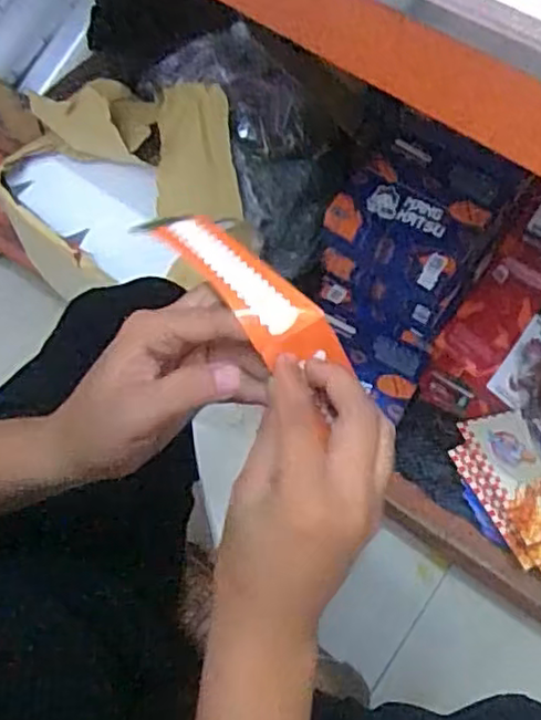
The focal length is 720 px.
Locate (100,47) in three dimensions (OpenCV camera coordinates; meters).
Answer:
(-0.237, -0.441, 1.066)

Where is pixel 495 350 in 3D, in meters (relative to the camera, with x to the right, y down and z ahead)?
(0.317, -0.013, 0.990)

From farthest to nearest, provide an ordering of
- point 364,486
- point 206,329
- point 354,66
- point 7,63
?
point 7,63 > point 354,66 > point 206,329 > point 364,486

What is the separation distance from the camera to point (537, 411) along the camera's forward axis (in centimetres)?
95.7

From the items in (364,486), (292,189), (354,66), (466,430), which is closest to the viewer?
(364,486)

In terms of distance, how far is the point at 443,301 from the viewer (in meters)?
0.952

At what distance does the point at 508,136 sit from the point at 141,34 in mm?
796

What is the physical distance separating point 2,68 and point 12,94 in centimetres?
5.6

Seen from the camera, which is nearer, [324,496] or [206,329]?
[324,496]

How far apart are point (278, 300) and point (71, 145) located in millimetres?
764

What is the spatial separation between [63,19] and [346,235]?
524 mm

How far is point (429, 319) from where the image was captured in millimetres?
945

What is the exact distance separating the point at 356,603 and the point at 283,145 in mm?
692

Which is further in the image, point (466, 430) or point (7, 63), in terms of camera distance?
point (7, 63)

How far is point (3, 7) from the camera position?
1099 mm

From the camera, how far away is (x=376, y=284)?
3.056ft

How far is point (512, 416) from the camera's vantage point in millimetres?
950

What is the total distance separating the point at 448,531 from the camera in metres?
0.945

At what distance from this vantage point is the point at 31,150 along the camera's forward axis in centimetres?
101.4

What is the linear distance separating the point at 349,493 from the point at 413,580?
2.855ft

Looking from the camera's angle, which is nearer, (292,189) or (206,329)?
(206,329)

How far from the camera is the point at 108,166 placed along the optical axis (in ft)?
3.365

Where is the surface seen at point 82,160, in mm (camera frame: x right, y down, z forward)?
(-254, -271, 1028)
